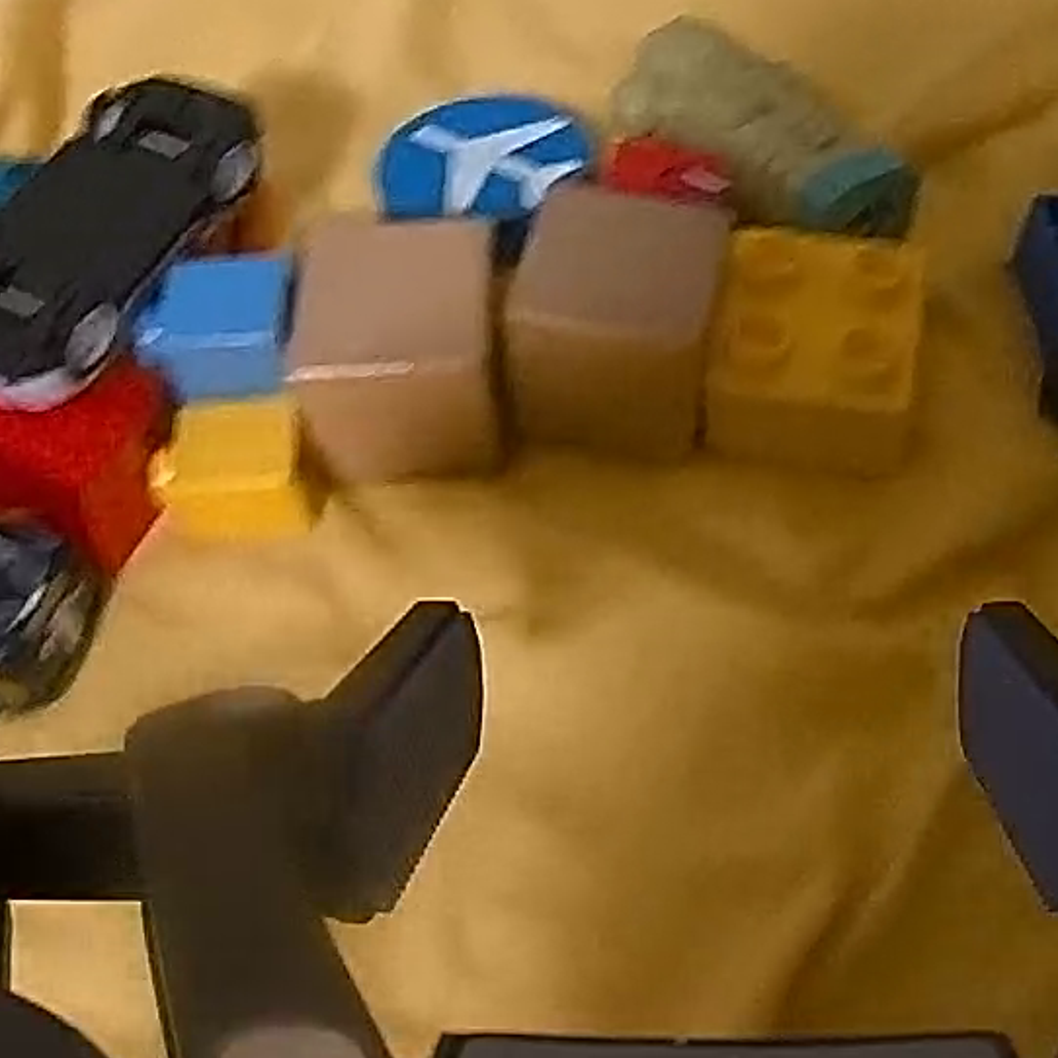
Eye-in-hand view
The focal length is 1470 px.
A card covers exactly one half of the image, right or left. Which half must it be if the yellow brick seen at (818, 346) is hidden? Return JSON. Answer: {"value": "right"}
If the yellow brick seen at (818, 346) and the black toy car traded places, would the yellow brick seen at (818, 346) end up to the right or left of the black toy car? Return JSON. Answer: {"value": "left"}
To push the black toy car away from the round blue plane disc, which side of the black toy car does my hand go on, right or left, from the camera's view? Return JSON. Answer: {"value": "right"}
